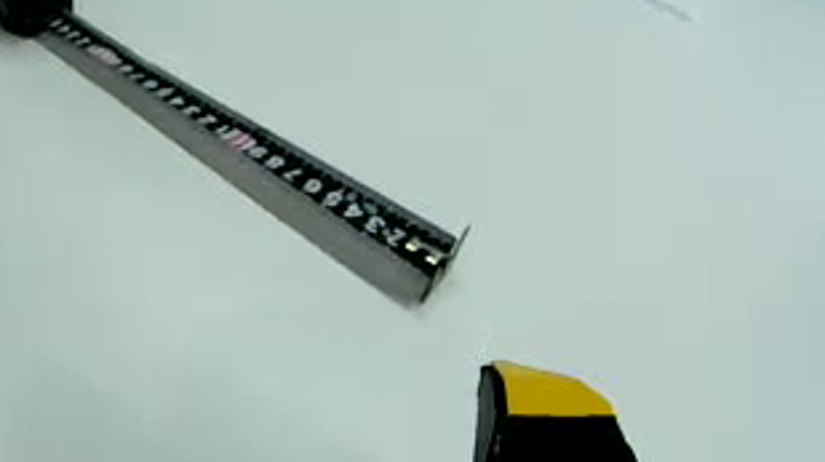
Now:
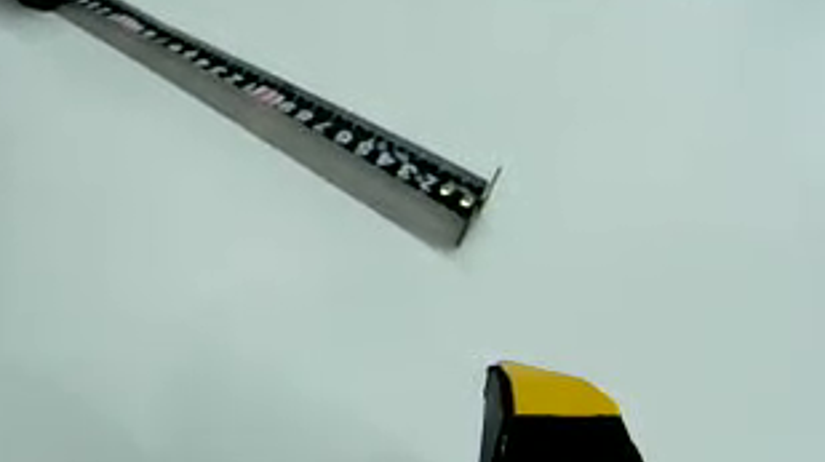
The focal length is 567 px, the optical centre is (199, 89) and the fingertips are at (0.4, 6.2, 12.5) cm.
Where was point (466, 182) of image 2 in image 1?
[433, 238]
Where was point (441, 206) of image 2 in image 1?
[407, 263]
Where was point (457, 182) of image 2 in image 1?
[424, 238]
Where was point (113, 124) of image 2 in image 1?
[84, 160]
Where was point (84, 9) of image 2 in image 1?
[63, 38]
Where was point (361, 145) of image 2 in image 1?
[330, 195]
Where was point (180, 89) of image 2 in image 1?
[153, 128]
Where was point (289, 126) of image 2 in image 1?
[259, 173]
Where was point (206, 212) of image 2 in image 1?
[171, 257]
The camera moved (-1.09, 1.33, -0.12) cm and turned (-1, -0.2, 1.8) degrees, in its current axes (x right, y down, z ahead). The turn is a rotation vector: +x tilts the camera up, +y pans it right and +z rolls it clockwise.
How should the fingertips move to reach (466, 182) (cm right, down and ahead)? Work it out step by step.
Match in image 1: (433, 238)
Lens distortion: too large to triangulate
Estimated depth ≈ 18.9 cm
Right of the camera ≈ 9.8 cm
Down from the camera ≈ 3.4 cm
Offset = (right, down, depth) − fingertips = (9.8, 3.4, 18.9) − (0.4, 6.2, 12.5) = (9.4, -2.8, 6.4) cm
Would the fingertips close on that exact spot? no
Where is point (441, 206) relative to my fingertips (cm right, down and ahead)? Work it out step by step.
Match in image 1: (407, 263)
Lens distortion: large, but it mostly cancels out here
Without the rotation = (407, 263) rotated by (1, 0.2, -1.8) degrees = (413, 246)
Parallax in y = 246 − 206 = 40 px
Pixels from centre = 246 − 89 = 157 px
Depth = (focal length × move down − pixels from centre × move ahead) ÷ parallax = (567 × 1.33 − 157 × (-0.12)) ÷ 40 = (754.11 − (-18.84)) ÷ 40 = 772.95 ÷ 40 = 19.3 cm
Right of the camera ≈ 9.0 cm
Down from the camera ≈ 4.3 cm
Offset = (right, down, depth) − fingertips = (9.0, 4.3, 19.3) − (0.4, 6.2, 12.5) = (8.6, -1.9, 6.8) cm
Would the fingertips close on that exact spot? no
